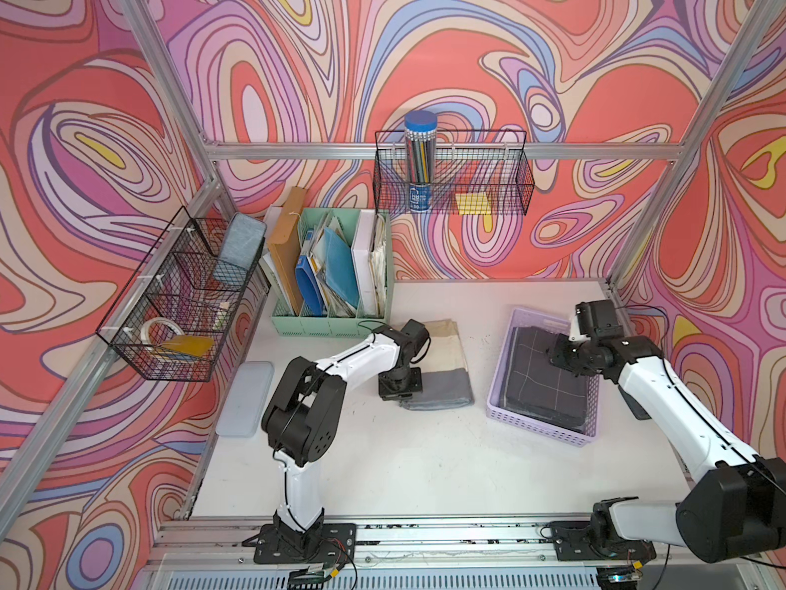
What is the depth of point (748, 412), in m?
0.75
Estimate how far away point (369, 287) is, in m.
1.00
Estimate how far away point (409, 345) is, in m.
0.71
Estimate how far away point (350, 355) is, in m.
0.59
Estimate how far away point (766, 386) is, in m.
0.71
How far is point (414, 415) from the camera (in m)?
0.93
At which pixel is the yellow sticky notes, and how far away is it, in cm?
(480, 202), 93.0 cm
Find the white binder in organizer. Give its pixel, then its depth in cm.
(365, 232), 97.6 cm
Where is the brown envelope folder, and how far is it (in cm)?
(285, 243), 83.8 cm
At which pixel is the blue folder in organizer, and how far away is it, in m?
(309, 285), 0.997 m
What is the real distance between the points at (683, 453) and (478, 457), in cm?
46.8
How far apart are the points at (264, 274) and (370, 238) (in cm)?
30.4
